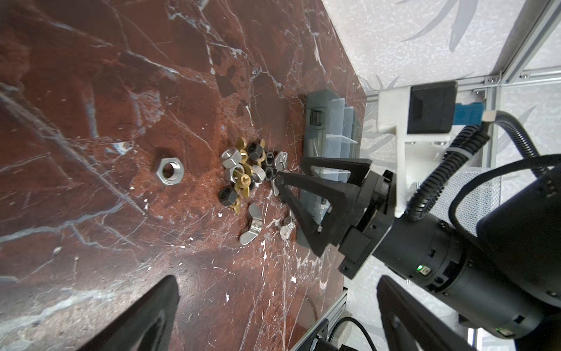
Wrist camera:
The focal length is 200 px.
Q1. I'd like to know which is nearer the camera: point (481, 231) or point (135, 26).
A1. Point (481, 231).

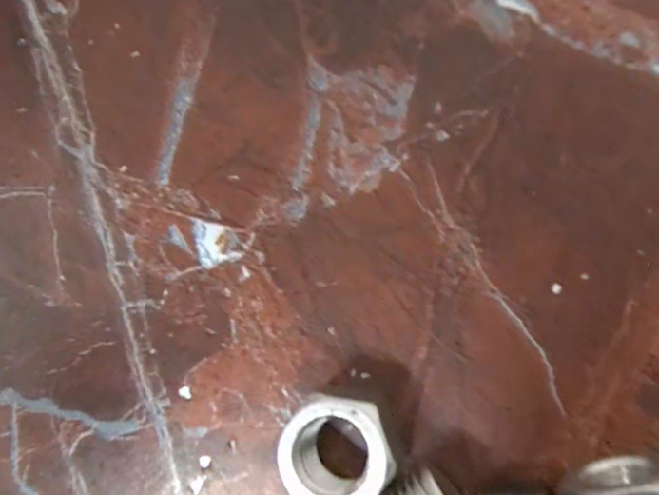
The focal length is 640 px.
Q2. I'd like to know which is nearer the camera: point (48, 49) or point (371, 247).
A2. Point (371, 247).

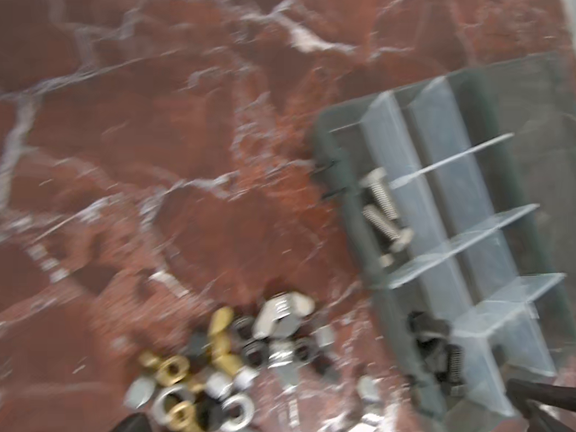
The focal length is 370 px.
Q3. I'd like to know which is nearer the camera: point (505, 236) or point (502, 406).
A3. Point (502, 406).

